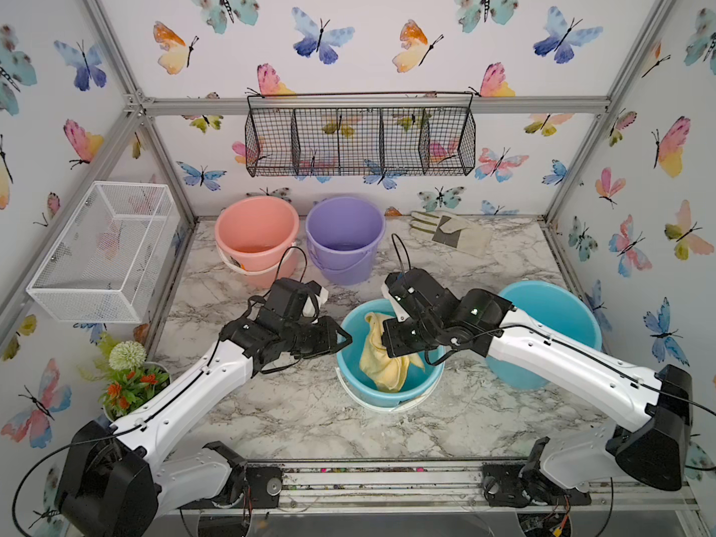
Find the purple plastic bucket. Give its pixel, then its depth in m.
(344, 248), 0.916 m
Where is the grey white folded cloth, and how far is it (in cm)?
(452, 228), 119.7 cm
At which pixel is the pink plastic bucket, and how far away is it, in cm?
(259, 234), 95.8 cm
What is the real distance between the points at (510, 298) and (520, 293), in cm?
2.7
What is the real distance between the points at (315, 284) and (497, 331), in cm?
38.2
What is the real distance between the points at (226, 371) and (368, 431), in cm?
43.8
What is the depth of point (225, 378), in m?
0.51
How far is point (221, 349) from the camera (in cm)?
54.5
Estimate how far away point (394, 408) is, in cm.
75.5
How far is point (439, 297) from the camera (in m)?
0.56
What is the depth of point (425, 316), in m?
0.58
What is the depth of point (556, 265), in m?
1.13
